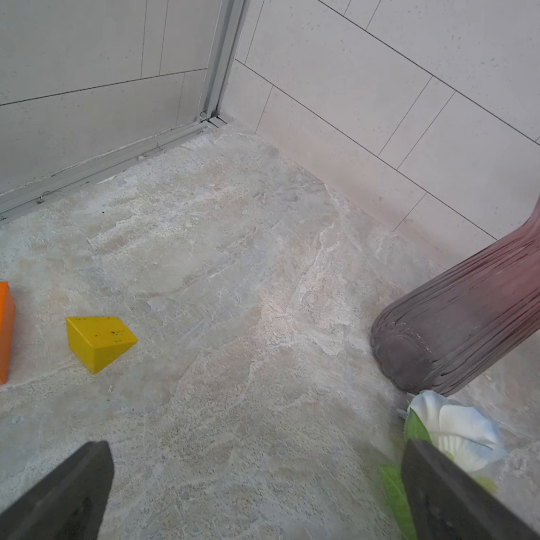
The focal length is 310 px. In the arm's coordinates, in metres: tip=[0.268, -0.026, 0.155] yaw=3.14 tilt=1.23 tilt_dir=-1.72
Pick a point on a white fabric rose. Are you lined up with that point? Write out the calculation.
White fabric rose: at (463, 431)
Going straight down, the gripper lands at: (169, 514)
Error right in the image: about 0.220 m
Error up in the image: about 0.053 m
Image right, in the arm's axes = (cos(yaw), sin(yaw)) = (cos(3.14), sin(3.14)) = (-1.000, 0.002)
Image up, in the arm's axes = (-sin(yaw), cos(yaw)) = (-0.002, -1.000)
Move = error right * image right + error up * image up = 0.220 * (-1.000, 0.002) + 0.053 * (-0.002, -1.000) = (-0.220, -0.053) m
Goal = tip + move = (0.268, -0.026) + (-0.220, -0.053) = (0.048, -0.079) m
Length of the move = sqrt((-0.220)^2 + (-0.053)^2) = 0.226 m
Lined up (within 0.02 m)? 0.226 >= 0.02, so no
